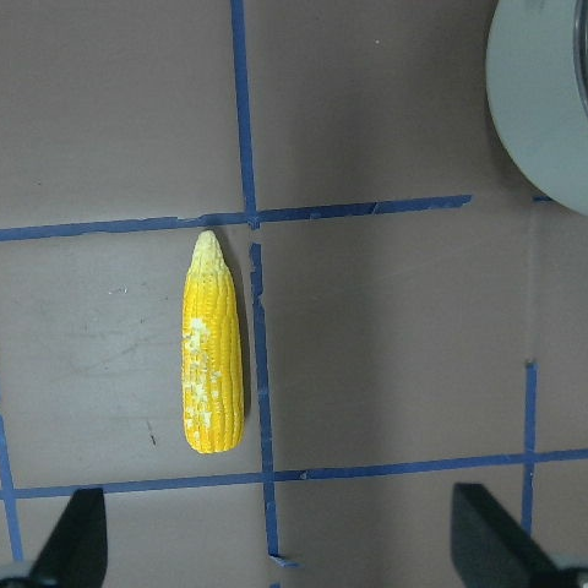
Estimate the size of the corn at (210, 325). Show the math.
True size ≈ 18.6 cm
Edges: (207, 230), (214, 451)
Apparent size = √((214 - 207)² + (451 - 230)²) = 221 px
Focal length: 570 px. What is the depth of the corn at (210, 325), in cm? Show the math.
Depth = focal length · true size / apparent size = 570 · 18.6 / 221 = 48.0 cm
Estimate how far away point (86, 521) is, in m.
0.13
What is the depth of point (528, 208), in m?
0.48
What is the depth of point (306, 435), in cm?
52.1
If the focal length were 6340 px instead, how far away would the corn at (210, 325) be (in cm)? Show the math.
Depth = focal length · true size / apparent size = 6340 · 18.6 / 221 = 533.6 cm
